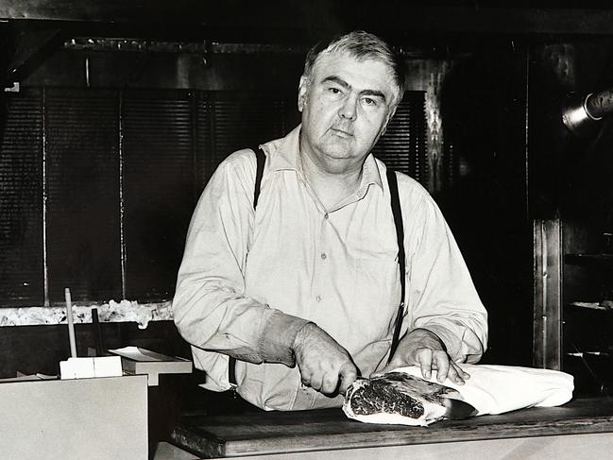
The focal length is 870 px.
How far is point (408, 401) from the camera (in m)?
1.80
